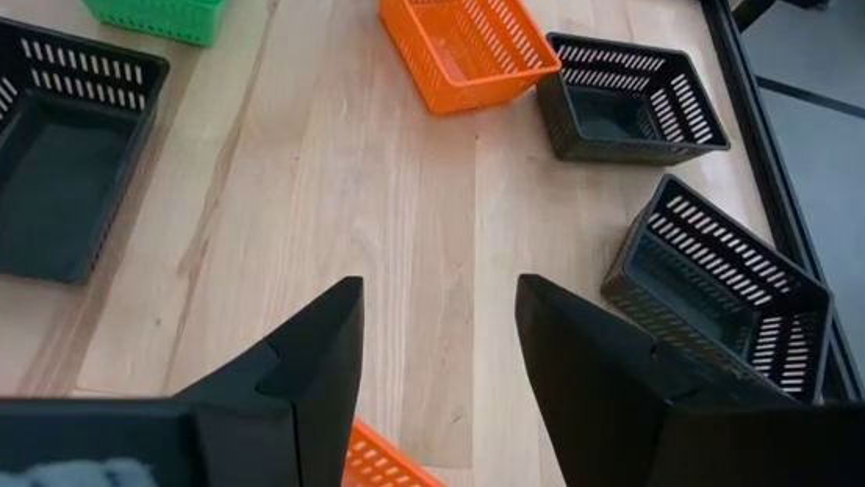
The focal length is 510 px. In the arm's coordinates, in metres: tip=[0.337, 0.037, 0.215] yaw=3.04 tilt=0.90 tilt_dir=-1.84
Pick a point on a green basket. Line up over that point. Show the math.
Green basket: pixel (129, 3)
Spot straight below the gripper: (329, 427)
Error right in the image ≈ -0.166 m
Error up in the image ≈ 0.267 m
Image right, in the arm's axes = (cos(yaw), sin(yaw)) = (cos(3.04), sin(3.04)) = (-0.995, 0.101)
Image up, in the arm's axes = (-sin(yaw), cos(yaw)) = (-0.101, -0.995)
Move = error right × image right + error up × image up = -0.166 × (-0.995, 0.101) + 0.267 × (-0.101, -0.995) = (0.138, -0.282) m
Goal = tip + move = (0.337, 0.037) + (0.138, -0.282) = (0.475, -0.245) m
Length of the move = √(0.138² + (-0.282)²) = 0.314 m
Already lined up (within 0.02 m)? 0.314 ≥ 0.02, so no
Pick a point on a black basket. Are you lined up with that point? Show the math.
Black basket: pixel (17, 141)
Spot straight below the gripper: (329, 427)
Error right in the image ≈ -0.216 m
Error up in the image ≈ 0.162 m
Image right, in the arm's axes = (cos(yaw), sin(yaw)) = (cos(3.04), sin(3.04)) = (-0.995, 0.101)
Image up, in the arm's axes = (-sin(yaw), cos(yaw)) = (-0.101, -0.995)
Move = error right × image right + error up × image up = -0.216 × (-0.995, 0.101) + 0.162 × (-0.101, -0.995) = (0.199, -0.183) m
Goal = tip + move = (0.337, 0.037) + (0.199, -0.183) = (0.536, -0.146) m
Length of the move = √(0.199² + (-0.183)²) = 0.270 m
Lined up (within 0.02 m)? 0.270 ≥ 0.02, so no
